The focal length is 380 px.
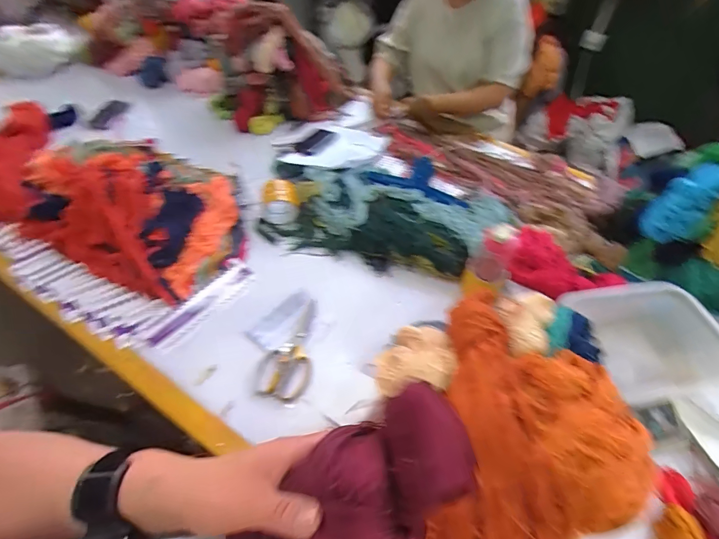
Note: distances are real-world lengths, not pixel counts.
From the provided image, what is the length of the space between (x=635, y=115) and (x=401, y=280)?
7.341 feet

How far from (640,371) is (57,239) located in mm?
1242

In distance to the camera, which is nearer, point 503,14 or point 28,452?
point 28,452

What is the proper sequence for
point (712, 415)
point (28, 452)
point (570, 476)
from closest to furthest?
point (28, 452)
point (570, 476)
point (712, 415)

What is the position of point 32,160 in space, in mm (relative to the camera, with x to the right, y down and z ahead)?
(-846, -282, 1019)

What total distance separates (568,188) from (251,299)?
2.971 feet

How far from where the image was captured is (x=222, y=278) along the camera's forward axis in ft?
2.72

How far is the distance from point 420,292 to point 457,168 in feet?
1.44

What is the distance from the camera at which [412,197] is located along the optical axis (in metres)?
0.95

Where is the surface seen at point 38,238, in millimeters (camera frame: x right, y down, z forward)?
(-726, -69, 888)

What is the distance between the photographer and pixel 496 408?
0.40 metres

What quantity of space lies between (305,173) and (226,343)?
1.672 feet

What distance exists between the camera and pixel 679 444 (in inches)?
24.25

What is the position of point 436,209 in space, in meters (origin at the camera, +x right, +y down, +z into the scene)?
(0.196, -0.150, 0.942)

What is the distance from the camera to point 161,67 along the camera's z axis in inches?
55.08

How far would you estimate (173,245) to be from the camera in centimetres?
86.2

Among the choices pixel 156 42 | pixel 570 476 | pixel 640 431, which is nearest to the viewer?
pixel 570 476

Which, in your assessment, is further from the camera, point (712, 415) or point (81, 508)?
point (712, 415)

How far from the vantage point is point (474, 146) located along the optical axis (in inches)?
48.21

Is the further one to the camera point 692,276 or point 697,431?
point 692,276

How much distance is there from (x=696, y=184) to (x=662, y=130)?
6.172ft

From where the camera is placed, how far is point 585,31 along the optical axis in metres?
2.18

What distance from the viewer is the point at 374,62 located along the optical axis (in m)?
1.39
